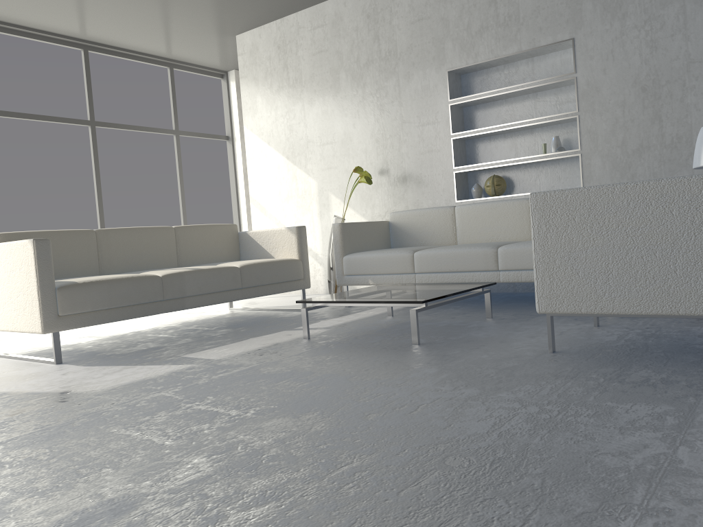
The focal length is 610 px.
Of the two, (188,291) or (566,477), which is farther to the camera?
(188,291)

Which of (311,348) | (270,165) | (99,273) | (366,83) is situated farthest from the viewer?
(270,165)

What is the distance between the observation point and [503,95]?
4390mm

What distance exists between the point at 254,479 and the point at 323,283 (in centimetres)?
419

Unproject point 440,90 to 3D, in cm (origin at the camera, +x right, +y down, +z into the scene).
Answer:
(67, -130, 459)

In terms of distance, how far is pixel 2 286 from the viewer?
9.80 feet

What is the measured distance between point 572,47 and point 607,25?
0.35 meters

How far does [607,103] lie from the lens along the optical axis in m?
3.89

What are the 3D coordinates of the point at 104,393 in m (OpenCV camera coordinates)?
(-0.88, 0.46, 2.16)

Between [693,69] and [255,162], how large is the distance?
3699mm

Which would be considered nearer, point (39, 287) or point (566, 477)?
point (566, 477)

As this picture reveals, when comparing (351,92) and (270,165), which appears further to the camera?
(270,165)

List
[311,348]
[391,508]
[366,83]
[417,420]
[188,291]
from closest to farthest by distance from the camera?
1. [391,508]
2. [417,420]
3. [311,348]
4. [188,291]
5. [366,83]

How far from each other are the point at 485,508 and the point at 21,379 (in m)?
2.19

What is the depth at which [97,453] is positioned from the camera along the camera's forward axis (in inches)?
59.2

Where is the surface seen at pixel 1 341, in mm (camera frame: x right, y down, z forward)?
(-2215, 493, 3855)

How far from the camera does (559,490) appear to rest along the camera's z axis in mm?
1097

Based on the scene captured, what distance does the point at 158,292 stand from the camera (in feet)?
10.7

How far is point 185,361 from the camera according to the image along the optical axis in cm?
267

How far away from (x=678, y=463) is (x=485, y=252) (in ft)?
8.01

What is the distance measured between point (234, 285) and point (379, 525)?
2.80m

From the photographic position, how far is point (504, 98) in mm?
4488

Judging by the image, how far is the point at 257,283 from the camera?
151 inches
